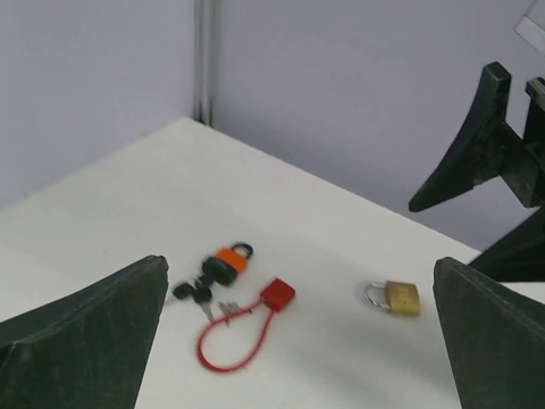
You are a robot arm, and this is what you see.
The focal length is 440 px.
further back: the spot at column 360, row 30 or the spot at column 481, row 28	the spot at column 360, row 30
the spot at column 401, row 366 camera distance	48.7 centimetres
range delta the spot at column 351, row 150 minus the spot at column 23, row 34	22.1 centimetres
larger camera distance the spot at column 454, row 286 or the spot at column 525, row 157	the spot at column 525, row 157
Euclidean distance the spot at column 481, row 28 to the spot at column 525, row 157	35.5 centimetres
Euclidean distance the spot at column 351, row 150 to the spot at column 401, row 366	39.2 centimetres
